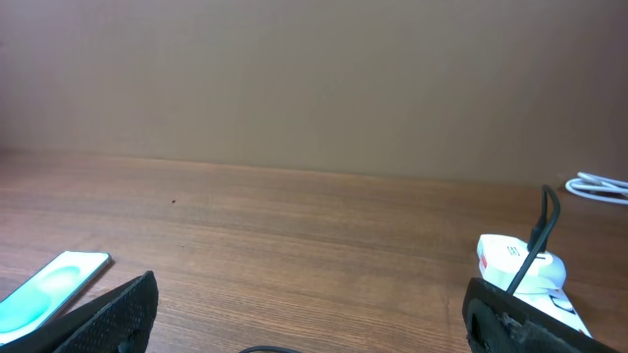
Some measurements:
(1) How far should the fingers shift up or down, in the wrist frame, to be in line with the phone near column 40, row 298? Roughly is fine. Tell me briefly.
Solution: 188 mm down.
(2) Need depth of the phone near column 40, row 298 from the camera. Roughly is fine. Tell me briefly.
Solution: Estimated at 337 mm.
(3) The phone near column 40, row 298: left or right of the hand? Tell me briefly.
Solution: Looks like left.
